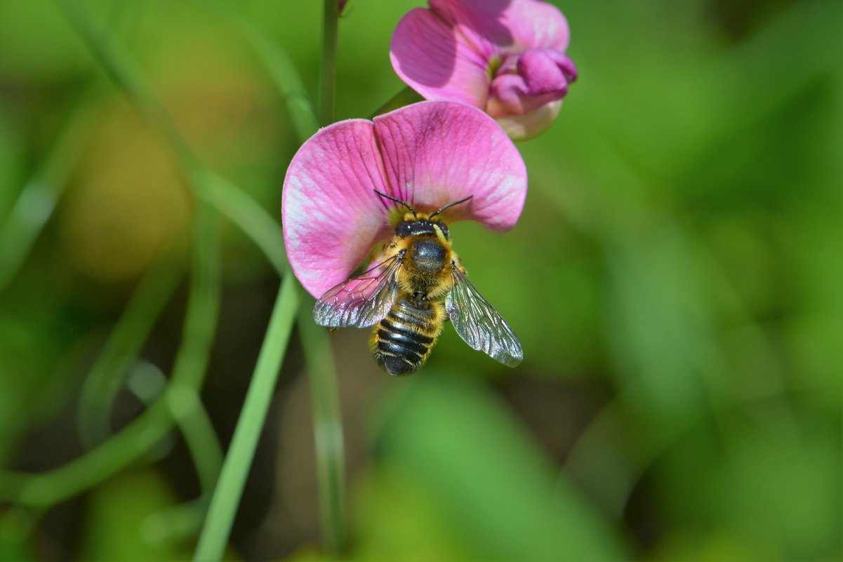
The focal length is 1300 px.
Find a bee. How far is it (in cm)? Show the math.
Location: (416, 299)
Edge pixels: (328, 289), (519, 341)
Size in the image = sqrt((519 - 328)^2 + (341 - 289)^2) = 198 px
Real size ≈ 1.7 cm
Distance = focal length * real size / size in the image = 1300 * 1.7 / 198 = 11.2 cm
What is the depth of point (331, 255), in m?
0.100
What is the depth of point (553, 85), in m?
0.103
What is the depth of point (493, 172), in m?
0.099
